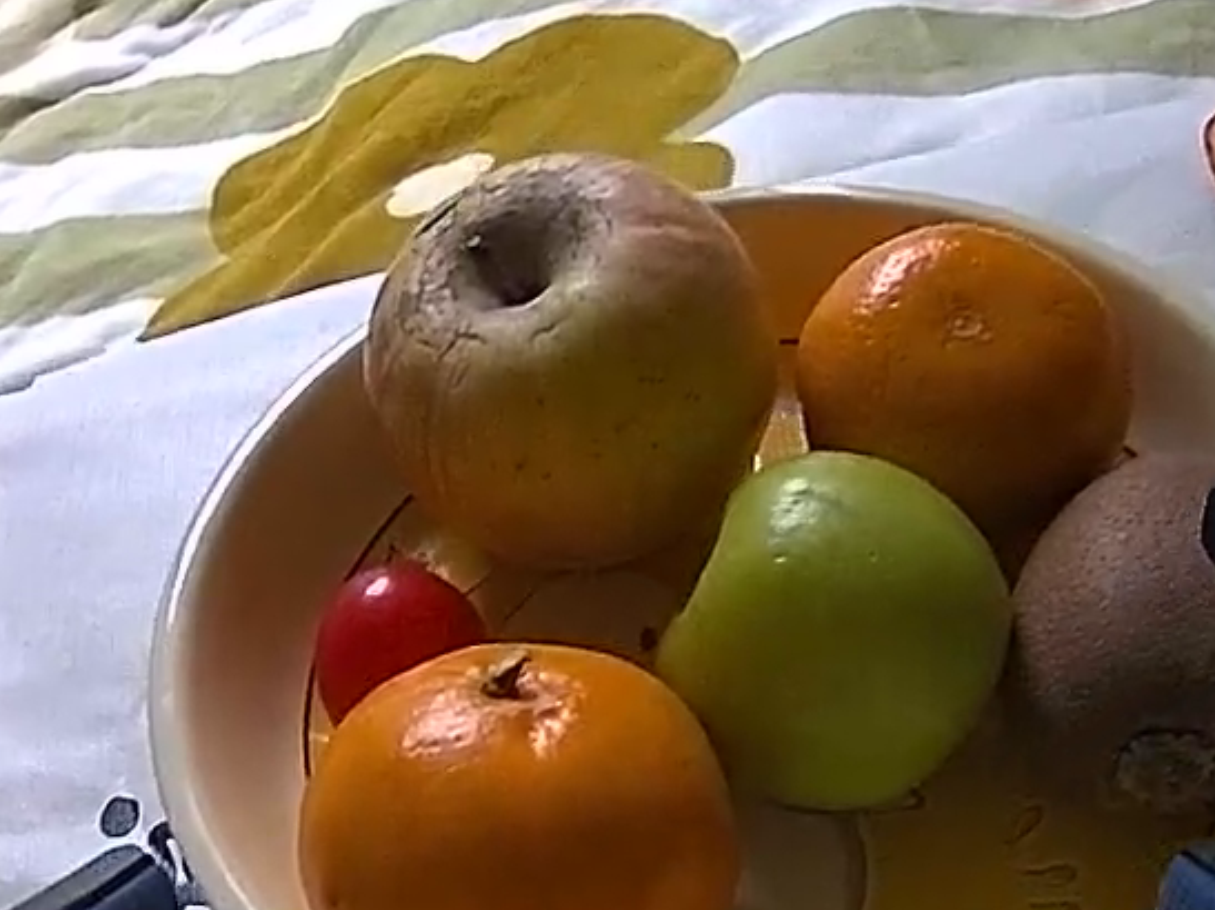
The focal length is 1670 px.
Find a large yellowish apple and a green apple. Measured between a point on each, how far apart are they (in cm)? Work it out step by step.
Large yellowish apple: pixel (571, 376), depth: about 26.2 cm
Green apple: pixel (838, 631), depth: about 23.4 cm
Gap in the image plane: about 5.5 cm
Depth gap = 26.2 - 23.4 = 2.8 cm
Straight-line distance = sqrt(gap in the image plane^2 + depth gap^2) = sqrt(5.5^2 + 2.8^2) = 6.2 cm
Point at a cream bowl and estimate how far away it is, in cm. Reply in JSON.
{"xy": [227, 553], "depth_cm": 28.2}
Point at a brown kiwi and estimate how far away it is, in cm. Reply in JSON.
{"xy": [1160, 631], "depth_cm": 23.4}
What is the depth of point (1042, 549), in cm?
25.4
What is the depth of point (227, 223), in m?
0.751
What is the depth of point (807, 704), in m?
0.235
